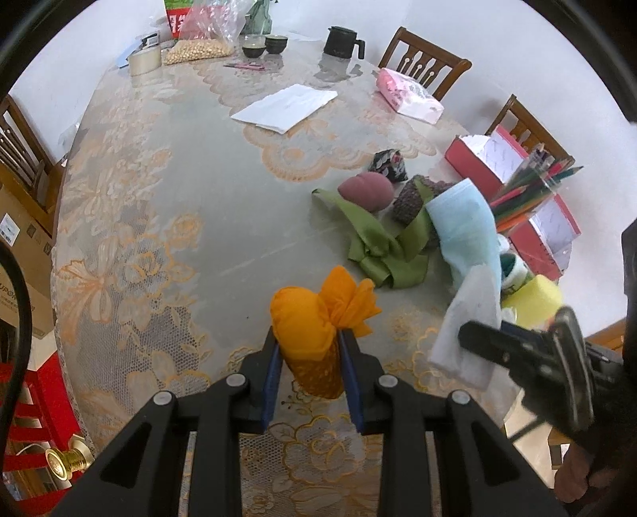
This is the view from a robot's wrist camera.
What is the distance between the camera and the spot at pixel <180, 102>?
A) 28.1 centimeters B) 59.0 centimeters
A) 28.1 centimeters
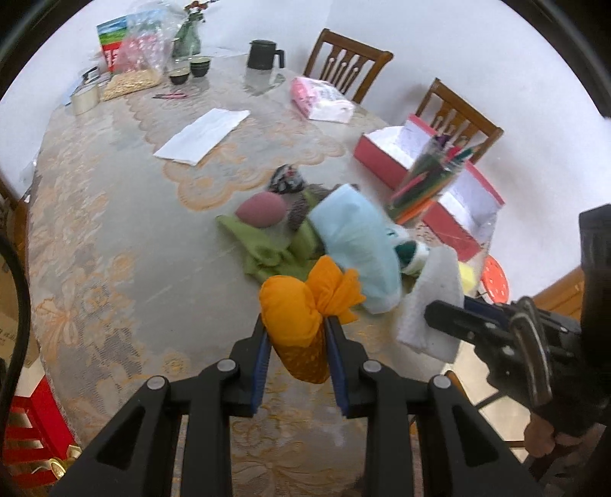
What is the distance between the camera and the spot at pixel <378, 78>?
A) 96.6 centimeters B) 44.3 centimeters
A) 96.6 centimeters
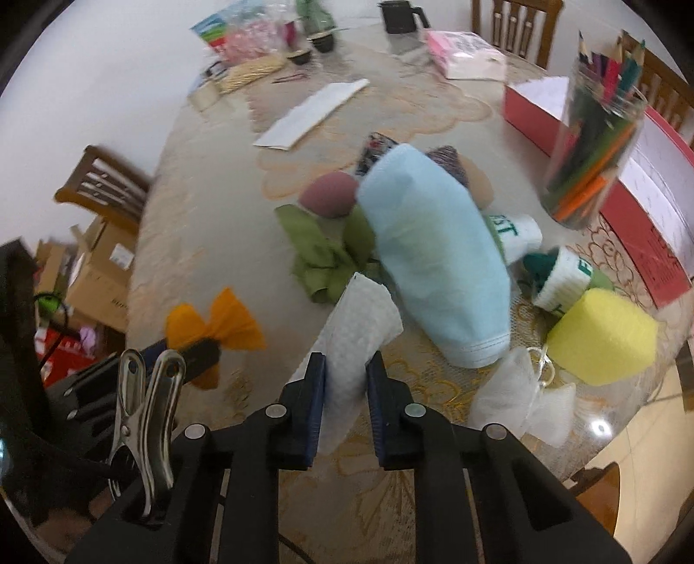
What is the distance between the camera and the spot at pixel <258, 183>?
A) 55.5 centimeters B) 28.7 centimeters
B) 28.7 centimeters
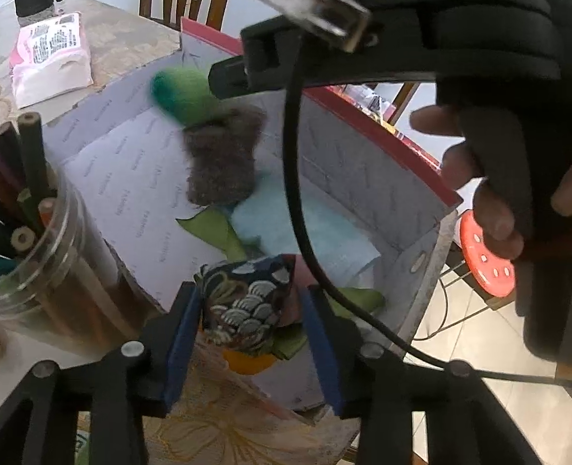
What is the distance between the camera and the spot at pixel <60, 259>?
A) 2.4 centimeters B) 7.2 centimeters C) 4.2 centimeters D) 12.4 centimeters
B) 7.2 centimeters
